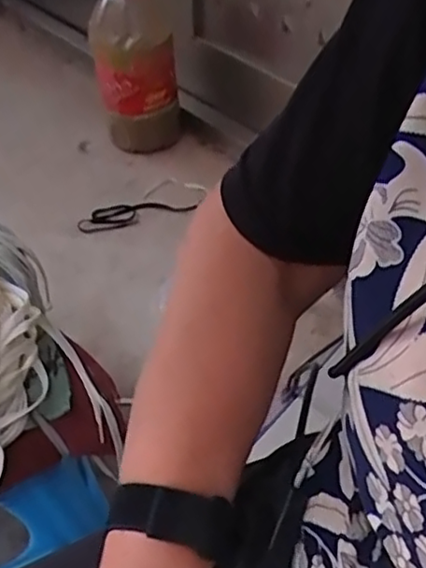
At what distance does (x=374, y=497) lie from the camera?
0.850ft

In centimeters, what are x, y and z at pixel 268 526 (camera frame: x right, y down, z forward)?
(2.8, 12.2, 31.7)

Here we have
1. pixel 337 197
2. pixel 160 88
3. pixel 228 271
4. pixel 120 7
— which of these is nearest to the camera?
pixel 337 197

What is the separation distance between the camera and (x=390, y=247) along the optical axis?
262mm

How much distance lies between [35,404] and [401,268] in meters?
0.384

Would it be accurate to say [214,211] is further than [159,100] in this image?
No

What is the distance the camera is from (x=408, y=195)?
9.96 inches

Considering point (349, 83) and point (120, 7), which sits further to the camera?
point (120, 7)

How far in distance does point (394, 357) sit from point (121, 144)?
1278 millimetres

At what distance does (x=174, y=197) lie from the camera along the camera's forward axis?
1333 millimetres

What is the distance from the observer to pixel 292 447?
0.434 m

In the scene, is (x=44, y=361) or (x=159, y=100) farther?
(x=159, y=100)

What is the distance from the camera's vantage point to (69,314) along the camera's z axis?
1037 mm

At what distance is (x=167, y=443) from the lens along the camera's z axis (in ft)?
0.978

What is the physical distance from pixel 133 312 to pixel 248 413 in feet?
2.419

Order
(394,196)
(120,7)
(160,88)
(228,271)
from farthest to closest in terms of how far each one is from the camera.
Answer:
(160,88)
(120,7)
(228,271)
(394,196)

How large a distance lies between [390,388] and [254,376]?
0.100 meters

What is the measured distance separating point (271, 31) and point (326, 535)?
3.770 feet

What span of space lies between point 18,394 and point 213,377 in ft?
0.916

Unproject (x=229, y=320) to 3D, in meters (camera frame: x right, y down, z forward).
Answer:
(0.008, 0.019, 0.328)

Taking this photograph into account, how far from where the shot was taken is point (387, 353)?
25.6cm

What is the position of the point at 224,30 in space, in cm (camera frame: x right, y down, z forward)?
(2.5, -52.7, 139.1)

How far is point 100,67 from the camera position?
1323mm
